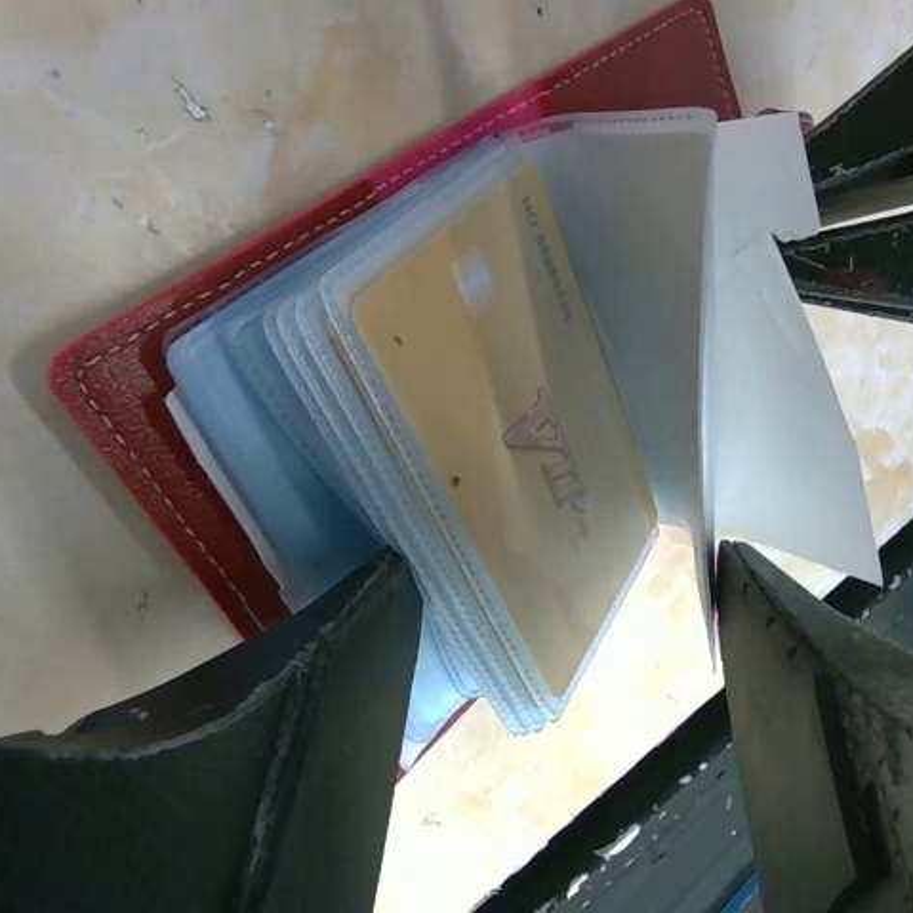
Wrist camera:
Pulling a blind down over this picture from the top, which disappears first: the gold-tan card @ <471, 321> or the red wallet?
(A) the gold-tan card
(B) the red wallet
Answer: B
Sweeping across the picture rightward, which of the gold-tan card @ <471, 321> or the red wallet gets touched last?
(A) the red wallet
(B) the gold-tan card
Answer: A
Which way, left or right in the image, would the gold-tan card @ <471, 321> be shoved if the red wallet were pushed straight into it?
(A) left
(B) right
Answer: A
In top-left-origin pixel coordinates, would checking whether the y of the red wallet is below the y of the gold-tan card @ <471, 321> numerically return true?
(A) no
(B) yes
Answer: B
